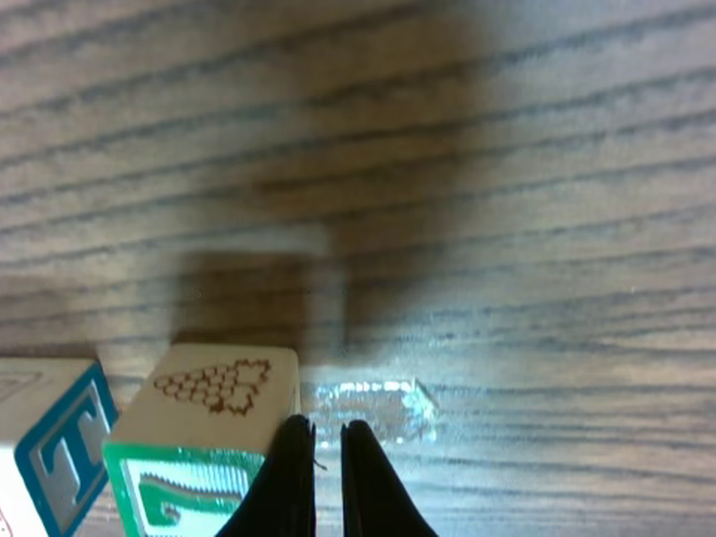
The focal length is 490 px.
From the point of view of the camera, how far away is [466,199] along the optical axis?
0.092 m

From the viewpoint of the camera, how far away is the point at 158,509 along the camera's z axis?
3.46 inches

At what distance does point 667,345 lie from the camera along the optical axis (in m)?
0.102

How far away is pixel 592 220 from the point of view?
0.302 ft

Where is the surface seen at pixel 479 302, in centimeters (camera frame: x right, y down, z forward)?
(2.5, 0.7, 10.0)

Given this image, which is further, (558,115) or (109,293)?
(109,293)

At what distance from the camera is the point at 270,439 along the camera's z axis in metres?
0.086

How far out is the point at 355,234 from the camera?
0.314ft

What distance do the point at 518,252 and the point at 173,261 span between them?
7.0 cm

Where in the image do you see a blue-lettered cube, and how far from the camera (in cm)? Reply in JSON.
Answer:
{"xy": [29, 433], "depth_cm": 9.1}

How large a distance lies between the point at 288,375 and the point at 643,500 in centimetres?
9.4

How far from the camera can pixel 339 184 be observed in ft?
0.300

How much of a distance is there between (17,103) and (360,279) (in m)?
0.074

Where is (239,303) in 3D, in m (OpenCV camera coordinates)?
(-0.026, 0.008, 0.104)

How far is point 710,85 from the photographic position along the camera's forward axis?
0.266 ft

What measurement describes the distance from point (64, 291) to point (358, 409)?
7.2 centimetres

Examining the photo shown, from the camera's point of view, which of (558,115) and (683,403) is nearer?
(558,115)
